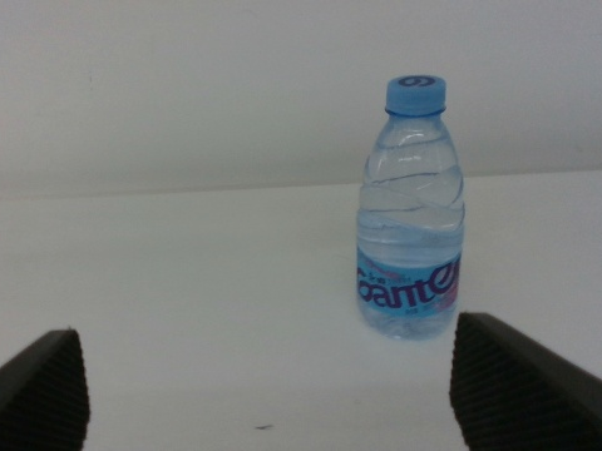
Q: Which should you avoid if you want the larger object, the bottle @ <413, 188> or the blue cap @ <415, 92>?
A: the blue cap
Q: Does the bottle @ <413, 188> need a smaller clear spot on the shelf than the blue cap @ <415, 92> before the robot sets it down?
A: no
